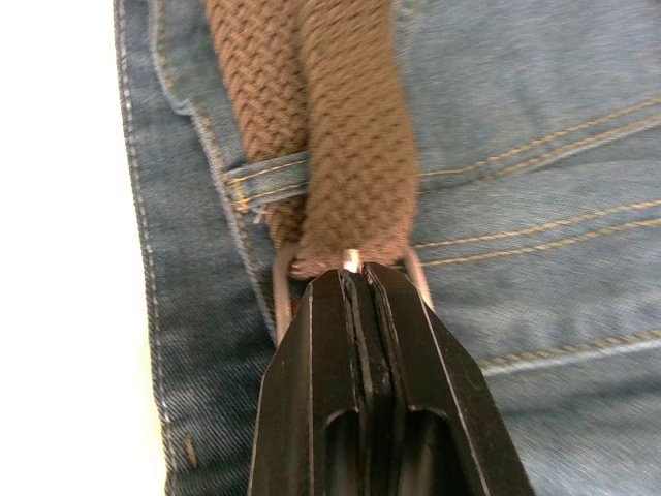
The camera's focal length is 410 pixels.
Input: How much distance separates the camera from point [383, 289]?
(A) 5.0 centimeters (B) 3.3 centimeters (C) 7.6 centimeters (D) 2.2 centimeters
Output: (C)
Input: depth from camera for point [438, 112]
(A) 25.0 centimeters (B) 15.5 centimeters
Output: (B)
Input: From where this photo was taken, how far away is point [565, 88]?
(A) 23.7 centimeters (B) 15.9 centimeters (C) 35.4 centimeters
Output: (B)
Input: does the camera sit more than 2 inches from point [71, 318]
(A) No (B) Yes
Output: (B)
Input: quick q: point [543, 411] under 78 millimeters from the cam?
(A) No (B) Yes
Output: (A)
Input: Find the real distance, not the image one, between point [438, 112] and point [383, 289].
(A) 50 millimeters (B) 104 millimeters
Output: (B)
